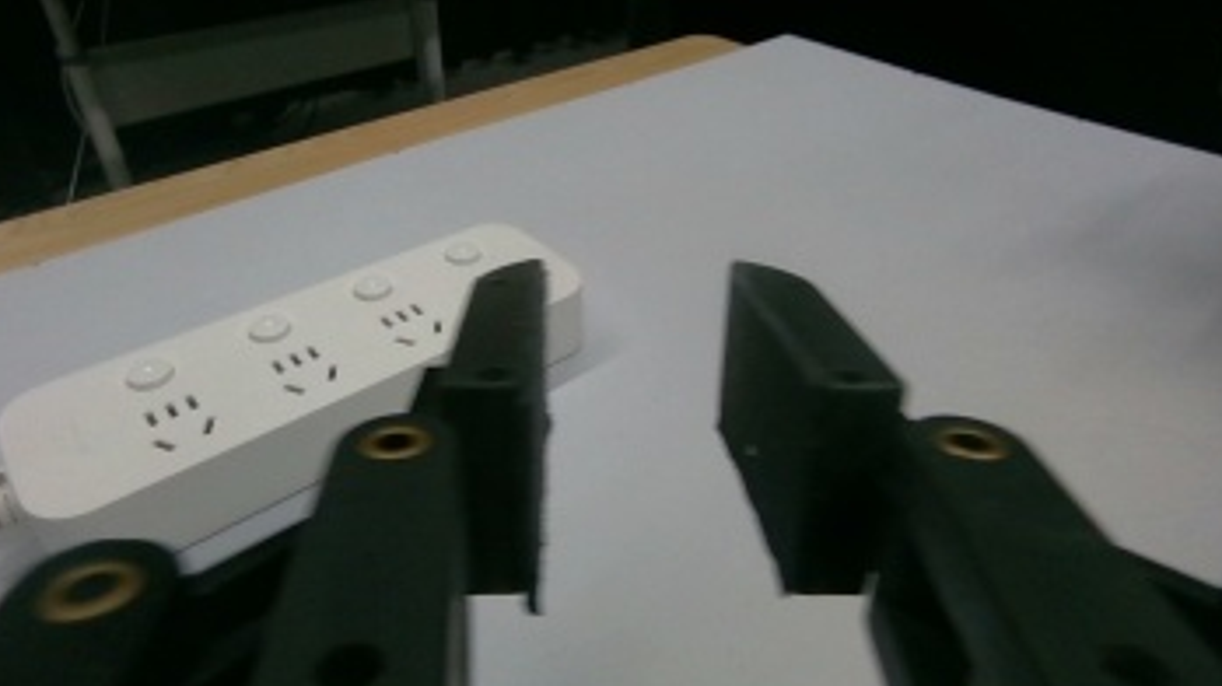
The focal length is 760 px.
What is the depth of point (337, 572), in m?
0.060
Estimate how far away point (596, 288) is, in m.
0.362
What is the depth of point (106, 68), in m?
1.487
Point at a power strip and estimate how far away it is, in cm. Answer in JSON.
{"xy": [180, 435], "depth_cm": 23.5}
